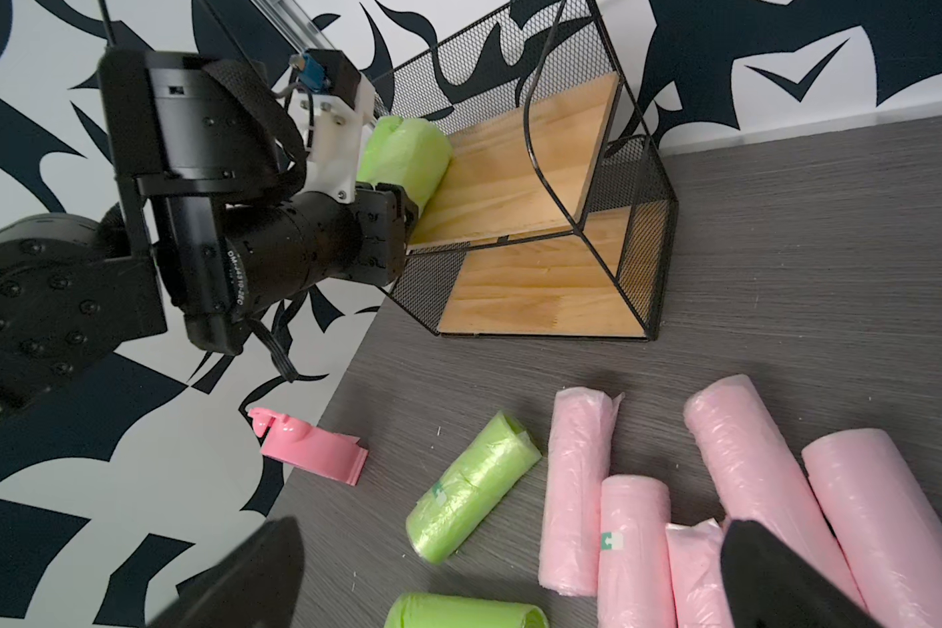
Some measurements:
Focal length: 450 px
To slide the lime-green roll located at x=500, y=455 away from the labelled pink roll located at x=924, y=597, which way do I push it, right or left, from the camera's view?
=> Left.
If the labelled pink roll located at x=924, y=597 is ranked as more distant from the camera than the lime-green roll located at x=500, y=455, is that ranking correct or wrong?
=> Wrong.
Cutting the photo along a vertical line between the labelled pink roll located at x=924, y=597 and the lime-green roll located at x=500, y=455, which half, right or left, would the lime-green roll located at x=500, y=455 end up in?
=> Left.
